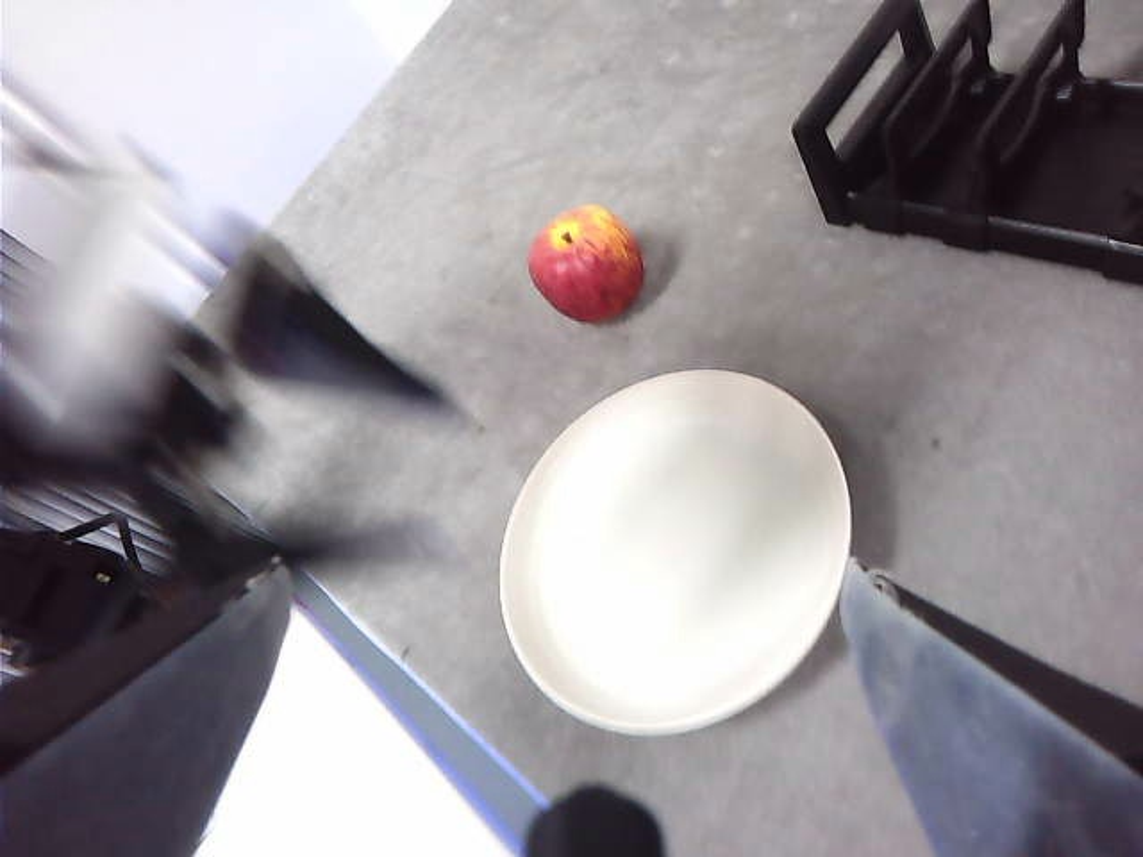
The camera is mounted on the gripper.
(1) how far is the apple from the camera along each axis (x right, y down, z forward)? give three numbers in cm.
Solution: (-0.1, -10.7, 51.5)
